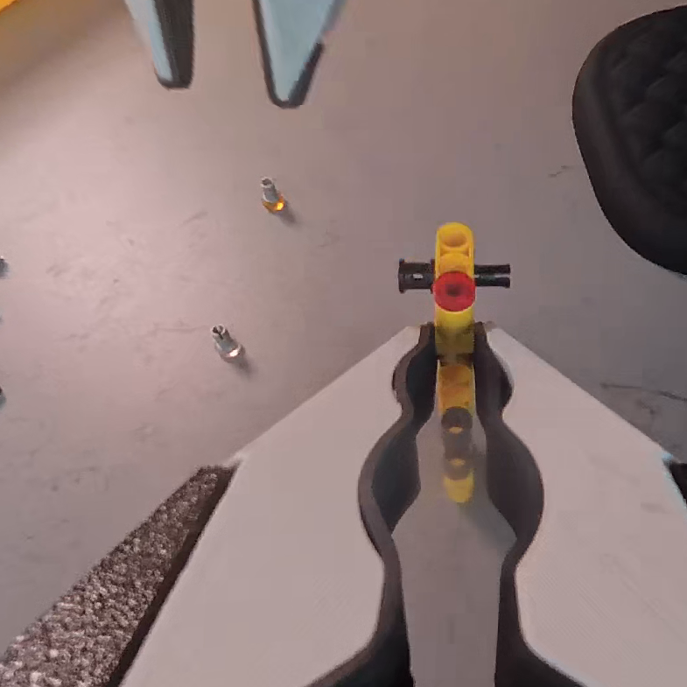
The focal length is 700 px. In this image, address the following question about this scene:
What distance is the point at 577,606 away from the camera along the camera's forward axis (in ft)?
0.232

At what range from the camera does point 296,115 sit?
0.301 m

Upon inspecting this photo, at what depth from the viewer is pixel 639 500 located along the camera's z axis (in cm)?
8.4

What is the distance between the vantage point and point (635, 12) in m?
0.301

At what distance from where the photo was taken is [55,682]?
0.071 meters

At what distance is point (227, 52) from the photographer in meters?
0.329

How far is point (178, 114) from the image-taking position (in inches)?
12.28

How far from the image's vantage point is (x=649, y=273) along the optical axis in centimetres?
23.0

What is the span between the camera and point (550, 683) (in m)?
0.064
